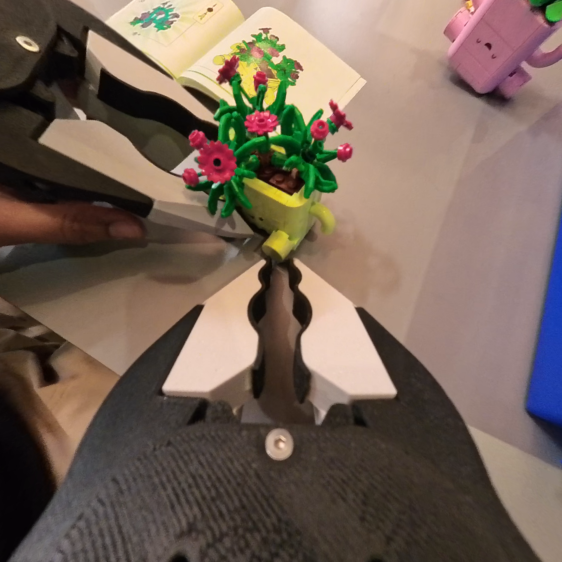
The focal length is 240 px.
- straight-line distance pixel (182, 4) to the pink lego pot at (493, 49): 26.6 cm
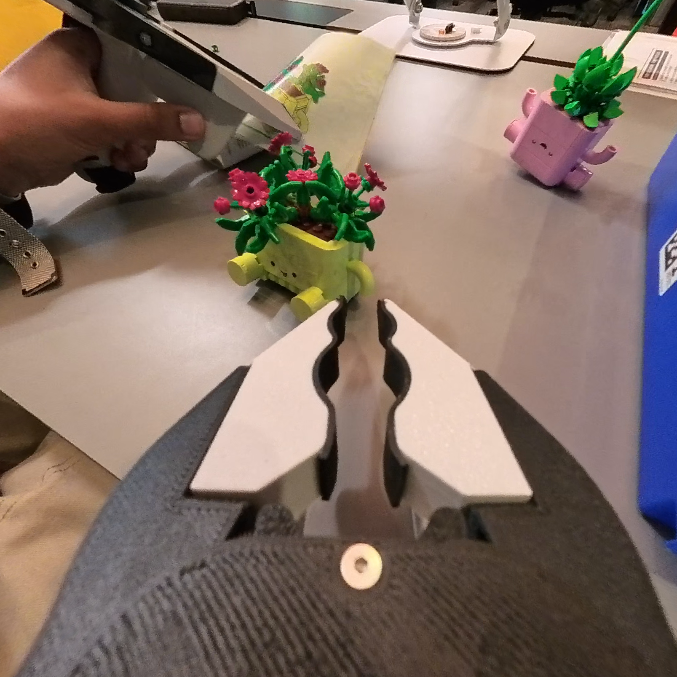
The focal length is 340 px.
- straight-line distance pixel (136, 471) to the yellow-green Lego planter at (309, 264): 12.2 cm
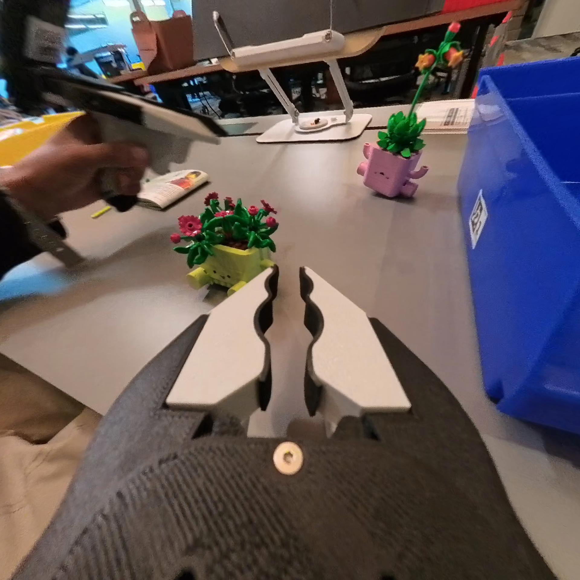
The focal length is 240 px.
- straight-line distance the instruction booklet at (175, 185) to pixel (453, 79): 432.9 cm
